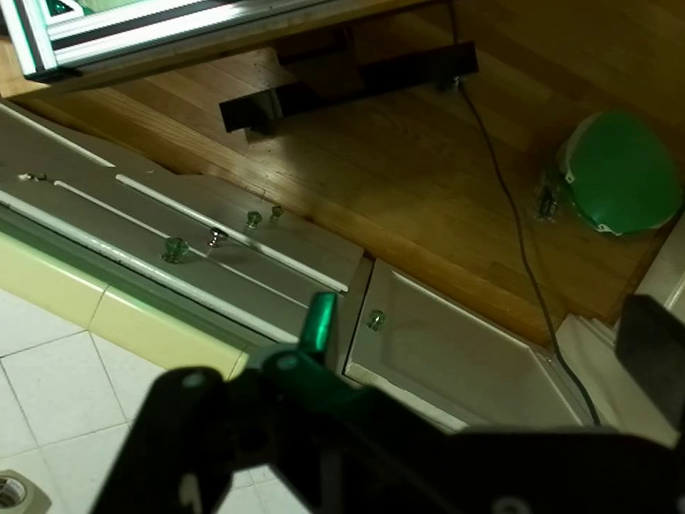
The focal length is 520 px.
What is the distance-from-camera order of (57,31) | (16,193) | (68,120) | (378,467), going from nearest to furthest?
(378,467) < (57,31) < (16,193) < (68,120)

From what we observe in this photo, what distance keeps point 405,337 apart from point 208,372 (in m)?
0.78

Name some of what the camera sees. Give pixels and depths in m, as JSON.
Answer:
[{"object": "green-lidded bin", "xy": [623, 170], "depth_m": 1.154}]

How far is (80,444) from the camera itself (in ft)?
1.96

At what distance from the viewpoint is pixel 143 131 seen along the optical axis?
1453mm

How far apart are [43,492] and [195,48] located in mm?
515

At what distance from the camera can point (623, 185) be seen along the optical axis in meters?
1.15

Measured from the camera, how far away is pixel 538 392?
3.101 feet

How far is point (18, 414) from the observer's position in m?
0.60

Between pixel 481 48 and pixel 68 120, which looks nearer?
pixel 481 48

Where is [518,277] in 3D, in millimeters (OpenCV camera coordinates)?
(483, 56, 1408)

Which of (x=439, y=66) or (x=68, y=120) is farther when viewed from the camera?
(x=68, y=120)

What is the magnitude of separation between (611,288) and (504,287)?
295mm

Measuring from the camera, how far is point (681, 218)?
133.7 cm

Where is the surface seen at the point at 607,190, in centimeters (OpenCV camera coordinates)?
(60.4, -15.1, 115.6)

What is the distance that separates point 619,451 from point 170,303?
55.8 centimetres

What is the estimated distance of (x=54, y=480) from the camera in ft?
1.99

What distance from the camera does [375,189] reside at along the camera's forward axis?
55.48 inches
